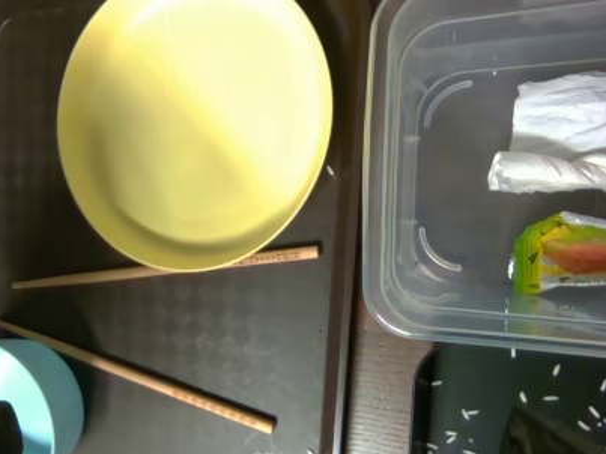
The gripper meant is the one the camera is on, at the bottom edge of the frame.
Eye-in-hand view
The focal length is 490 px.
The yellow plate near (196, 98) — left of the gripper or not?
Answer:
Yes
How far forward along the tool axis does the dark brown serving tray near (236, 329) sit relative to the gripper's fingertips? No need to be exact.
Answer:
Around 8 in
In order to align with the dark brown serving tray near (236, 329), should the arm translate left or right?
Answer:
Left
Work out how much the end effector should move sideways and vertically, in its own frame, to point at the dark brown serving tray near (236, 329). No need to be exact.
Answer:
Left by 1 in, then down by 4 in
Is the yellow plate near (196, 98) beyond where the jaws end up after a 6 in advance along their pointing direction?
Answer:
Yes
